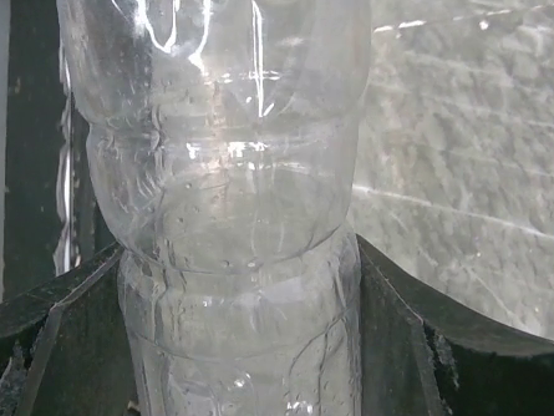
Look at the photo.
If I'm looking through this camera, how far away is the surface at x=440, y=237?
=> about 13.0 in
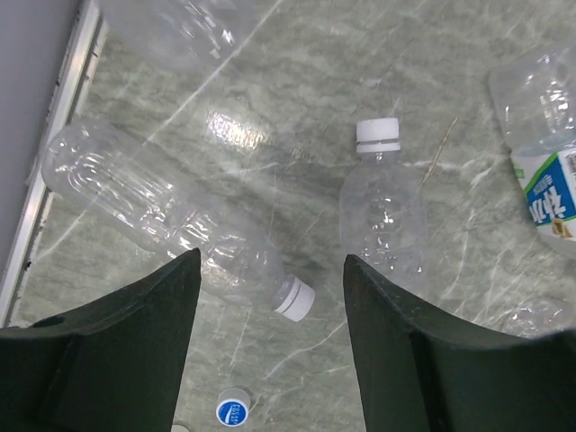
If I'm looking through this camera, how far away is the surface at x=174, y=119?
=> about 11.0 in
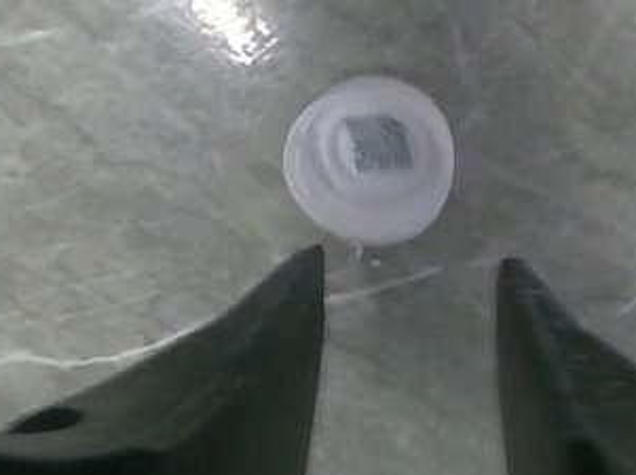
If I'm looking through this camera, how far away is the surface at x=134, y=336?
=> about 7.4 in
